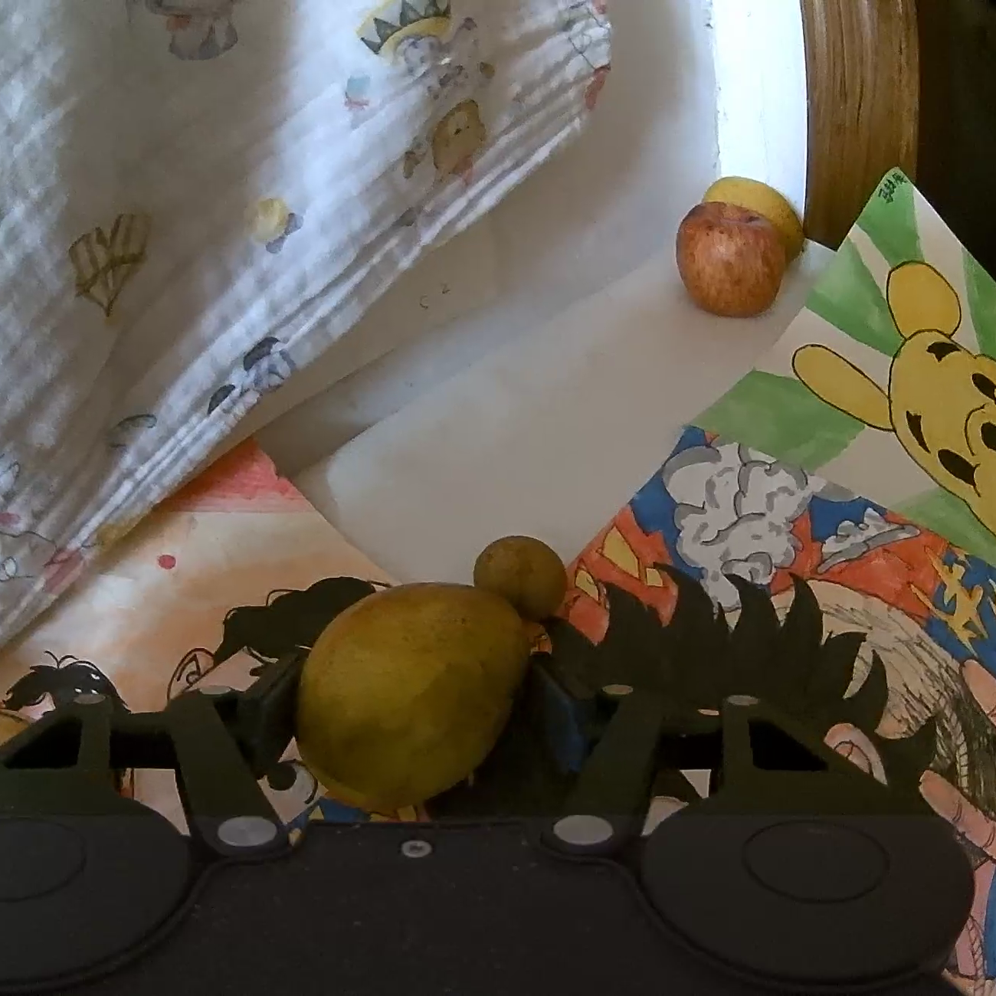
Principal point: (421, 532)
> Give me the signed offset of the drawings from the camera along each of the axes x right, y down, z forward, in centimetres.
(12.7, 1.9, 16.3)
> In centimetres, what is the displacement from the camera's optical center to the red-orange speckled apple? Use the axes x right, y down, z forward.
(15.9, -13.6, 23.6)
